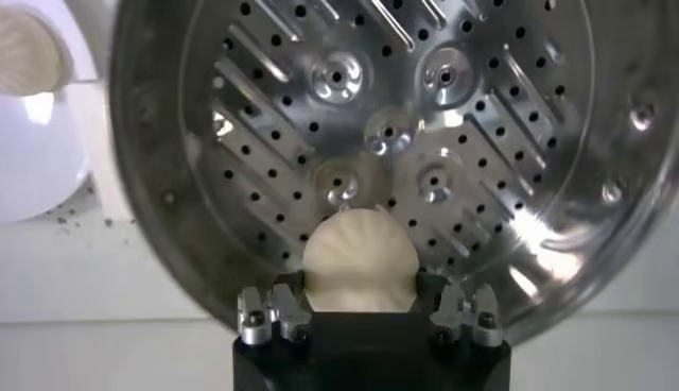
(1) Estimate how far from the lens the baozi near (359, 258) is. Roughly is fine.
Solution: Maybe 22 centimetres.
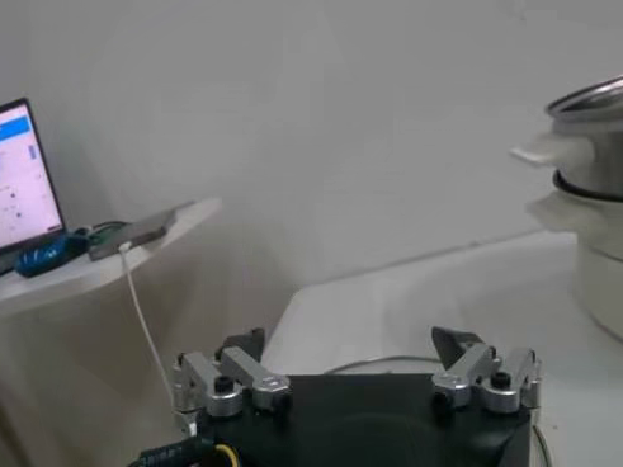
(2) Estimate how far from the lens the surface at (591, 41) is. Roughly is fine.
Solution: Maybe 58 centimetres.
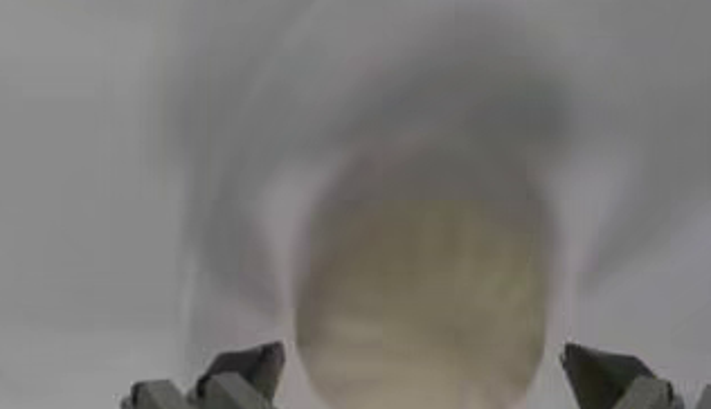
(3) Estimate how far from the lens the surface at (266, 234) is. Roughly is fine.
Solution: Maybe 24 centimetres.
